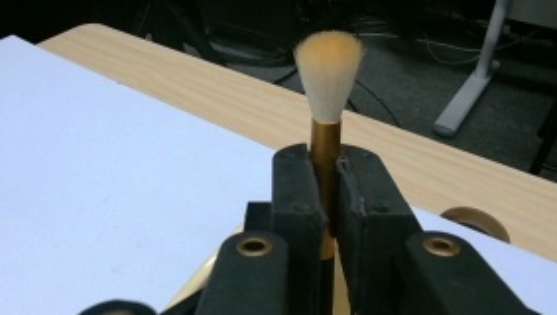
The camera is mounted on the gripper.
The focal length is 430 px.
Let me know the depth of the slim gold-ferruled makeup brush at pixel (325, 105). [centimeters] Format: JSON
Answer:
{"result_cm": 9.3}
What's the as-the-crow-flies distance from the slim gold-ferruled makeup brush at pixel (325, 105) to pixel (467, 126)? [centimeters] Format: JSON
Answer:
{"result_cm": 139.2}
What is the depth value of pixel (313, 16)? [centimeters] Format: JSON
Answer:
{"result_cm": 173.9}
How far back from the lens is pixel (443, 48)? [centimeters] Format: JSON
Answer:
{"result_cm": 174.0}
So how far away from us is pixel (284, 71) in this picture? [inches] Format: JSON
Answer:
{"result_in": 64.9}
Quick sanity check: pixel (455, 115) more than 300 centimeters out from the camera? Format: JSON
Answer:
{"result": false}
